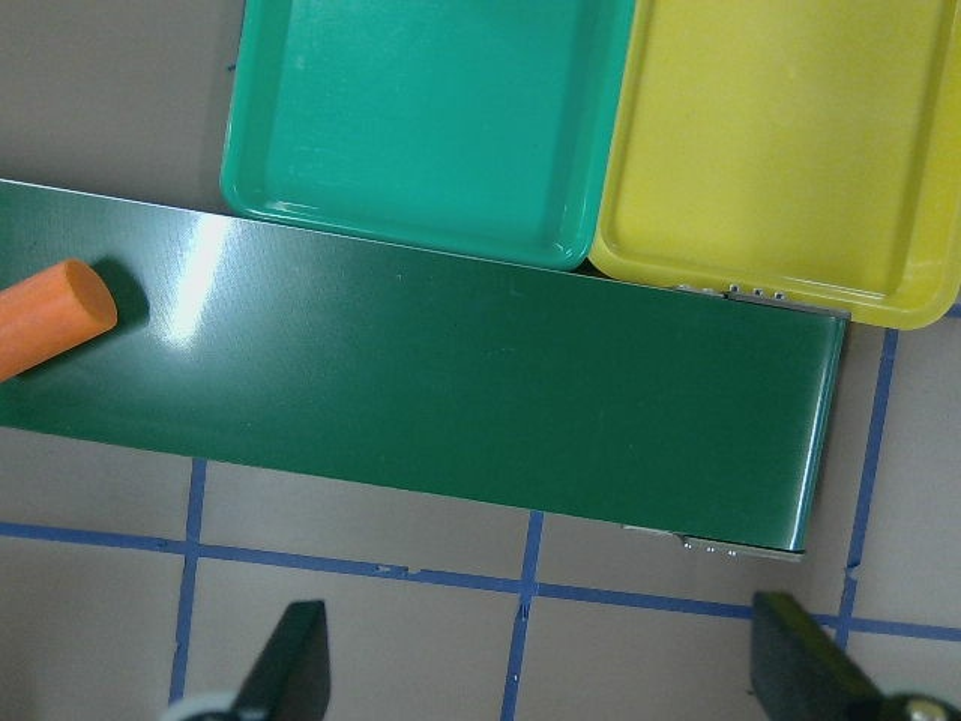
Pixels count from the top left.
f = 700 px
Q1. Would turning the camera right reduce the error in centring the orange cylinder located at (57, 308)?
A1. no

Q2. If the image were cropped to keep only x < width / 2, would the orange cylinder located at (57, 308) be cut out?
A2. no

